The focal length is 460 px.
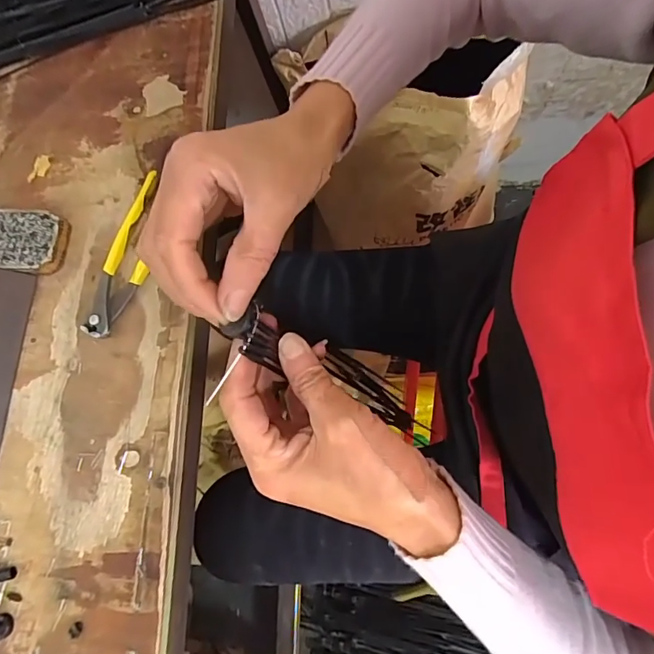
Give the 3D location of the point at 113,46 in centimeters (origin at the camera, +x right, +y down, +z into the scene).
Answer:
(-23.3, -30.8, 48.0)

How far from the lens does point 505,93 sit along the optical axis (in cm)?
58.3

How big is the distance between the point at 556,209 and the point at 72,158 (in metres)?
0.46

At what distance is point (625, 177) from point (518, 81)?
45.0 cm

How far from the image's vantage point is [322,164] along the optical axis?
25.0 centimetres

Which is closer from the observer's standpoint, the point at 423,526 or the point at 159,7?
the point at 423,526

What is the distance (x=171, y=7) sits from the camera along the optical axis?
1.563ft

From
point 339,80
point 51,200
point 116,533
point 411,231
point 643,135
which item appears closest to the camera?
point 643,135

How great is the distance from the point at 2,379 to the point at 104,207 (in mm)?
188

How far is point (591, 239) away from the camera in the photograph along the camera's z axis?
0.23 metres

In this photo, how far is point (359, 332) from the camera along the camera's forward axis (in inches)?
20.16

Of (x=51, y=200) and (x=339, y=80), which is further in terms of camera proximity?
(x=51, y=200)

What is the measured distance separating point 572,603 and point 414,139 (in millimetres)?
515

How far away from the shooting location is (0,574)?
0.40 metres

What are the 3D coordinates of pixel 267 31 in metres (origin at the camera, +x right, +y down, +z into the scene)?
(-0.088, -0.439, 0.649)

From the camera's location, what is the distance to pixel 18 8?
0.48 m

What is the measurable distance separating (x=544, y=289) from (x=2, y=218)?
0.49 metres

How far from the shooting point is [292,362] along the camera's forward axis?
0.837 feet

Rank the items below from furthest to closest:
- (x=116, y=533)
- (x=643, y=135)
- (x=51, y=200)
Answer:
(x=51, y=200), (x=116, y=533), (x=643, y=135)

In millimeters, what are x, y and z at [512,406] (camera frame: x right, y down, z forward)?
(173, 72, 434)

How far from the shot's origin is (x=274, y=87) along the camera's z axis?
78.2 centimetres

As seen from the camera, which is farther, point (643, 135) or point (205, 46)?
point (205, 46)

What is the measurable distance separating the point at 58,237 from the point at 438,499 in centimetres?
41.2
